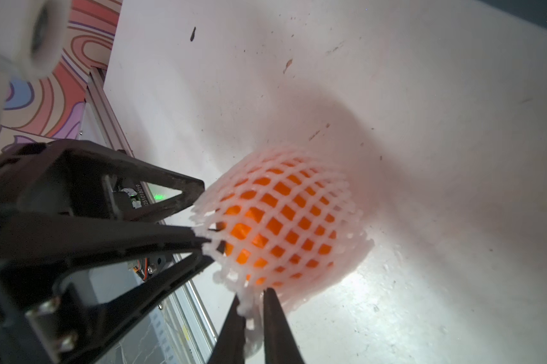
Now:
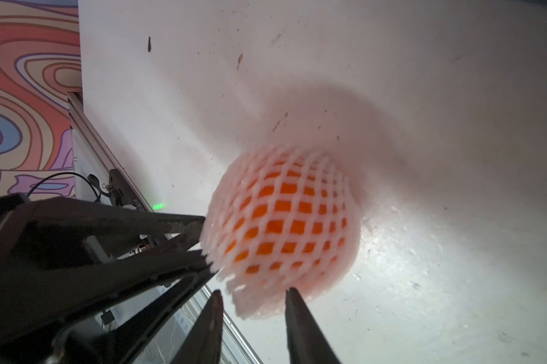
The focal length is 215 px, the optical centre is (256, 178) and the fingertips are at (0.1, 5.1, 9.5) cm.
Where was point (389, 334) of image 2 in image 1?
out of view
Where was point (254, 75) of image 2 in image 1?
[300, 82]
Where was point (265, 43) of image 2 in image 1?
[319, 52]
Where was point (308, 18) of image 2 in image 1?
[371, 36]
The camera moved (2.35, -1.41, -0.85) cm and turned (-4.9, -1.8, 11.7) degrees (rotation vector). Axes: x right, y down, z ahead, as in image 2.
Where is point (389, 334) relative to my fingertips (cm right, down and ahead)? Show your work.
Match in image 1: out of view, so can't triangulate
Depth ~ 14.3 cm
Right of the camera ~ 8.9 cm
Down from the camera ~ 9.7 cm
Offset = (right, down, depth) - fingertips = (8.9, 9.7, 14.3) - (0.1, 5.1, 9.5) = (8.8, 4.6, 4.8) cm
Between the fingers? no
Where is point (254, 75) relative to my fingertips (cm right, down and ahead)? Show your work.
Match in image 1: (300, 82)
Lens distortion: small
With the camera's turn undone = (300, 82) rotated by (4.9, 1.8, -11.7) degrees = (286, 50)
Disparity in x = 286 - 254 = 32 px
Pixels from centre = 286 - 256 = 30 px
Depth = (focal length * move right - pixels from centre * move ahead) / disparity = (215 * 2.35 - 30 * (-0.85)) / 32 = (505.25 - (-25.5)) / 32 = 530.75 / 32 = 16.6 cm
Right of the camera ~ -0.2 cm
Down from the camera ~ -7.4 cm
Offset = (right, down, depth) - fingertips = (-0.2, -7.4, 16.6) - (0.1, 5.1, 9.5) = (-0.3, -12.5, 7.1) cm
Between the fingers? no
